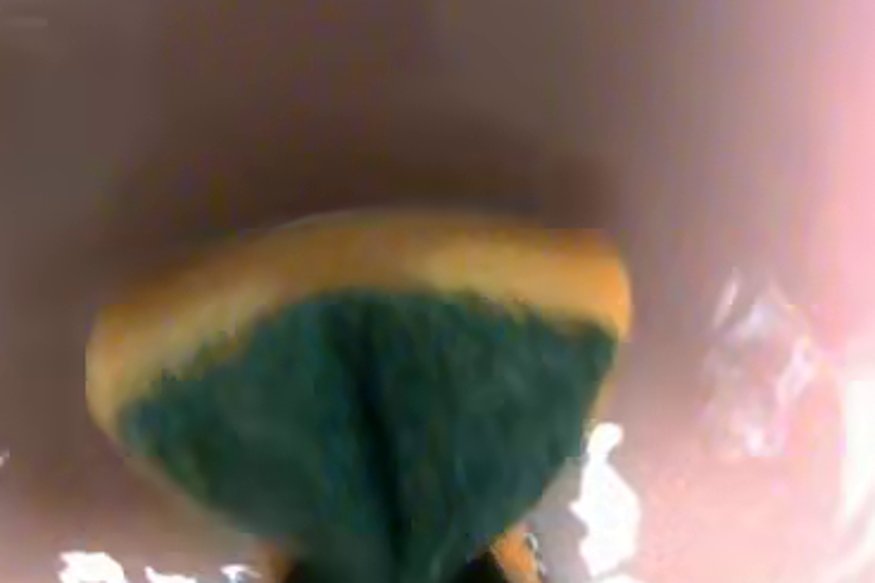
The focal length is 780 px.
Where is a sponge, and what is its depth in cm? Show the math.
Location: (350, 372)
Edges: (238, 527), (557, 231)
Size in the image = √((557 − 238)² + (527 − 231)²) = 435 px
True size ≈ 4.6 cm
Distance from the camera = focal length × true size / size in the image = 780 × 4.6 / 435 = 8.2 cm
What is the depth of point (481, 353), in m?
0.078
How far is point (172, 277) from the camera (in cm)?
8.1
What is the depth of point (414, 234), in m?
0.079
